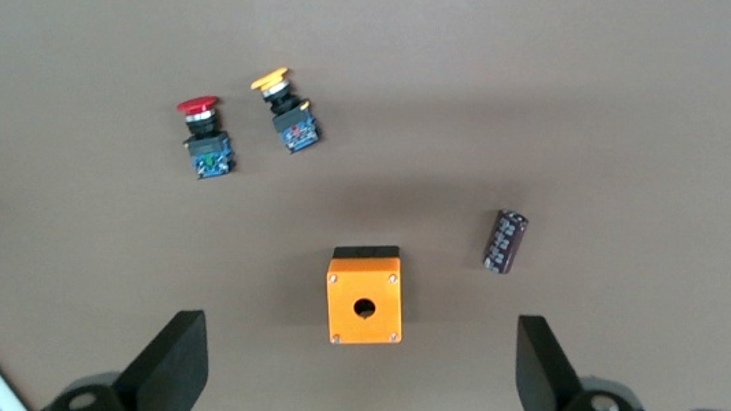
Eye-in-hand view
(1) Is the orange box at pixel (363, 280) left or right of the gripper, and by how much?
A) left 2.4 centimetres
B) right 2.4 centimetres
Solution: A
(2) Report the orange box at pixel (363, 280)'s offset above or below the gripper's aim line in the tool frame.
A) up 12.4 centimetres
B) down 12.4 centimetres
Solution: B
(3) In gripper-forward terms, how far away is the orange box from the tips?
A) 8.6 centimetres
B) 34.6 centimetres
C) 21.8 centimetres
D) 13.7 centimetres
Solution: B
